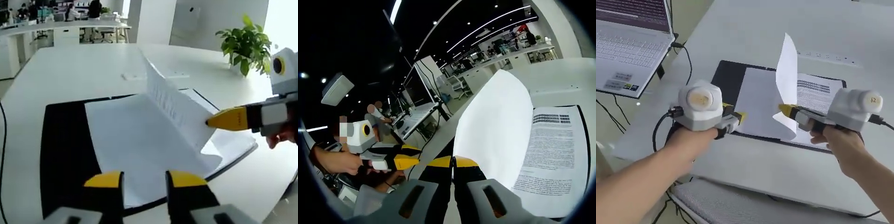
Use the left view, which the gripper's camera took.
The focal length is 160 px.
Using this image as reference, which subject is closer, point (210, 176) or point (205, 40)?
point (210, 176)

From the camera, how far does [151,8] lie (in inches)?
95.99

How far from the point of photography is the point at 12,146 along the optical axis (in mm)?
236

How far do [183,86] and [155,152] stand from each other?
349 mm

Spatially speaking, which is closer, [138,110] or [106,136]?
[106,136]

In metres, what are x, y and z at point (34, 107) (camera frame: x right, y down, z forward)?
(-0.317, -0.007, 0.351)

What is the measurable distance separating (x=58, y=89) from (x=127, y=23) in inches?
117.75

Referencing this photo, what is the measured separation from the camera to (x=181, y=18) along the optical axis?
3117 millimetres

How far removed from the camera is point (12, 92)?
0.385 metres

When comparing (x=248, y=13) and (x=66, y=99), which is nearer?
(x=66, y=99)

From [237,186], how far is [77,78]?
0.572 metres

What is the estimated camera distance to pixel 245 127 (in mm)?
156

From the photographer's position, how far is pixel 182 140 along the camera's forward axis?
1.085ft

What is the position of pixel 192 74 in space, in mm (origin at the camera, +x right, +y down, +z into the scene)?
(207, -170, 701)

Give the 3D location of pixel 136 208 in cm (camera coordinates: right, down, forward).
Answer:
(-1.7, 14.8, 20.8)

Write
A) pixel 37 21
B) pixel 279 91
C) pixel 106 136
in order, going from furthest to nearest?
pixel 37 21 > pixel 106 136 > pixel 279 91

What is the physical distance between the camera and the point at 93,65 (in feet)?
2.098

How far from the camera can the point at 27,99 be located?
0.373 metres

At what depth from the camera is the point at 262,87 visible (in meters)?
0.762

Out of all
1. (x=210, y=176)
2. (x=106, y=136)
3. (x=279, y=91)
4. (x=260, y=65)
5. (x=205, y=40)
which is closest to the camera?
(x=279, y=91)

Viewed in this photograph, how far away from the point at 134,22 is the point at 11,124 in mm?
2922

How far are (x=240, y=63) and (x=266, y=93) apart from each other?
0.235 metres

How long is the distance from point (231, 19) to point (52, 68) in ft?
9.529
